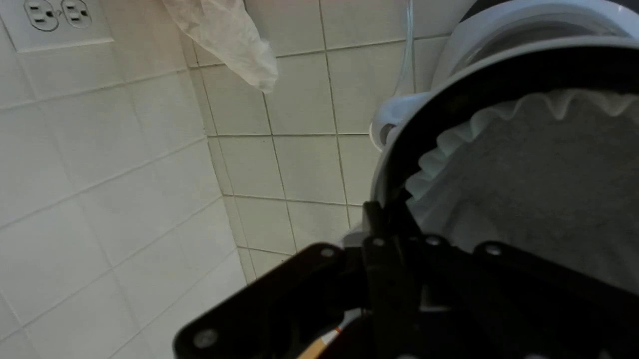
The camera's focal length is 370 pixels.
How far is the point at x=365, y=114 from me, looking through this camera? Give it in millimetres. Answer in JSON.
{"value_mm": 481}
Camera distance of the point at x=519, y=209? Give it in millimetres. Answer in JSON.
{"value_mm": 209}
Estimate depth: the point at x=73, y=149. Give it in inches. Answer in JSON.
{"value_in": 17.3}
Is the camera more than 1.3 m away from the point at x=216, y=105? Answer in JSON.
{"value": false}
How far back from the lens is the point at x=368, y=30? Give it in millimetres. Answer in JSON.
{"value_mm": 435}
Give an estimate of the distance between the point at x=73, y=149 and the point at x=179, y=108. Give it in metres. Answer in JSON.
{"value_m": 0.171}
